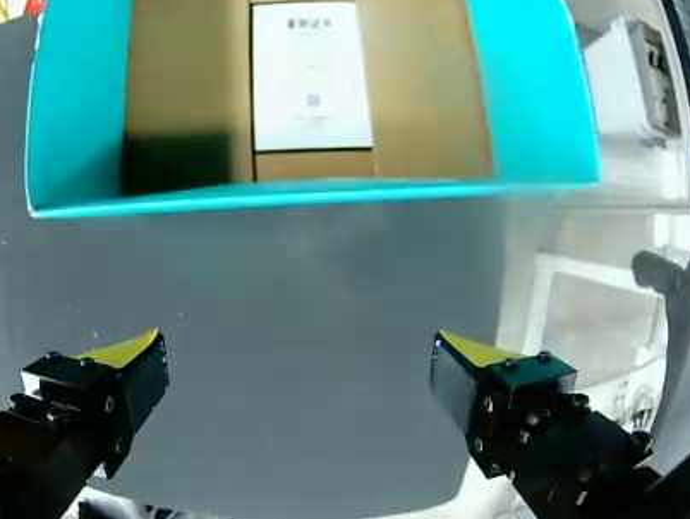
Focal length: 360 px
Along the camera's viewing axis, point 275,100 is 0.323 m out.
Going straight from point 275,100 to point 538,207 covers 0.318 m.
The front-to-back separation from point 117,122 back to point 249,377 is 0.075 m.
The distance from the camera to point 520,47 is 0.262 m.
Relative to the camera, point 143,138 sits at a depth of 0.308 m.
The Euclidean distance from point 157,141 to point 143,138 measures 0.016 m.
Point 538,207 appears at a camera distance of 0.383 m.
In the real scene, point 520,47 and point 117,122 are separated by 0.395 m, point to point.
